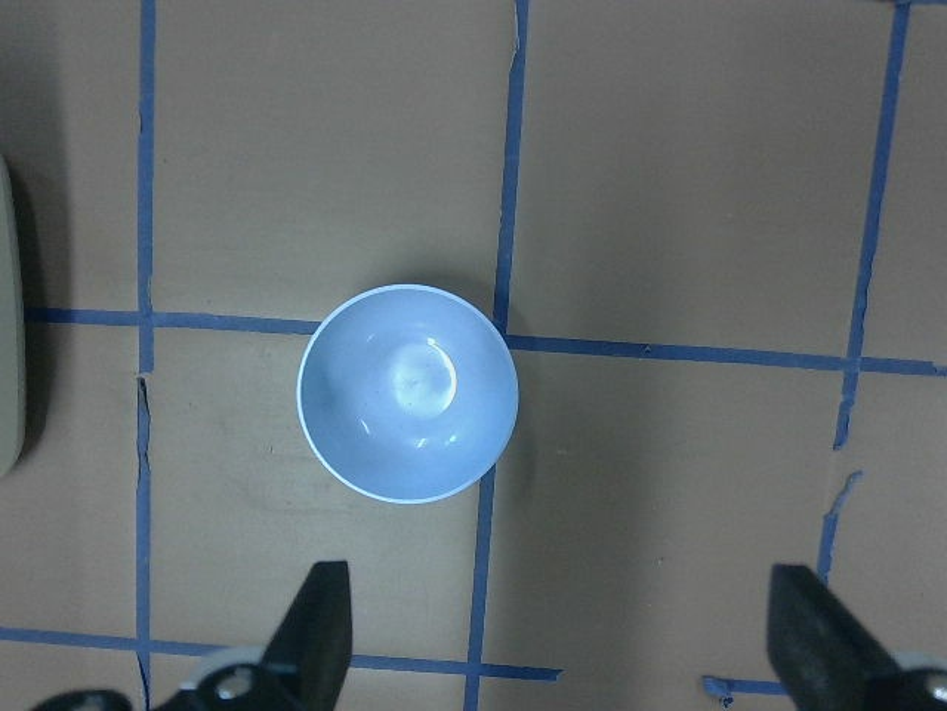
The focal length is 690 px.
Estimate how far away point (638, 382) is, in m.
0.472
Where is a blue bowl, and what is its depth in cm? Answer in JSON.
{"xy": [406, 388], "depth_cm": 47.0}
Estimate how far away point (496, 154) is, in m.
0.453
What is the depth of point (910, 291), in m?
0.457
